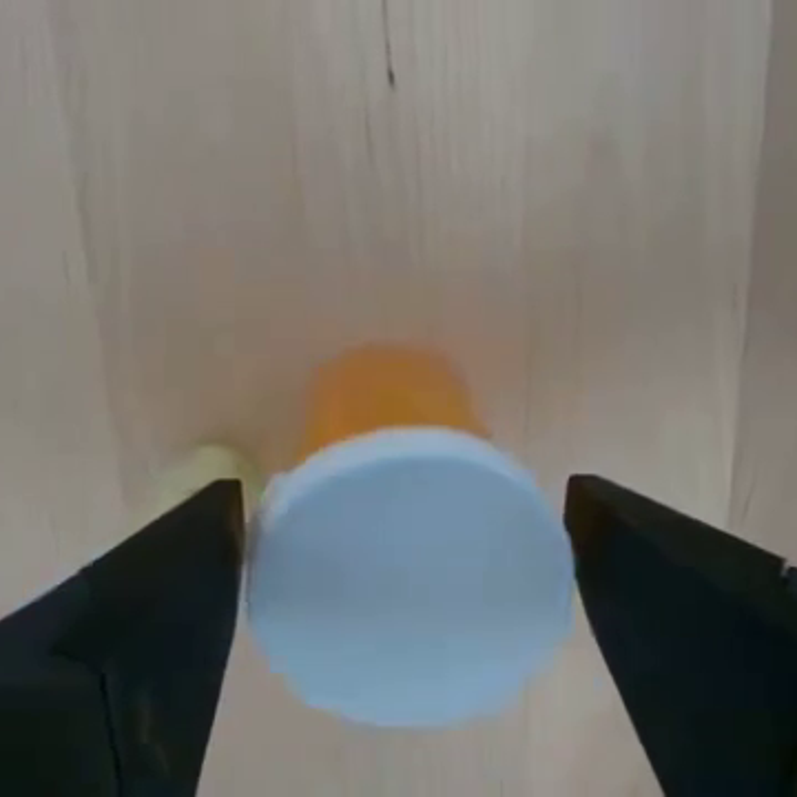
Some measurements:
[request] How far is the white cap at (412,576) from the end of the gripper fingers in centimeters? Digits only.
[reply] 1.9
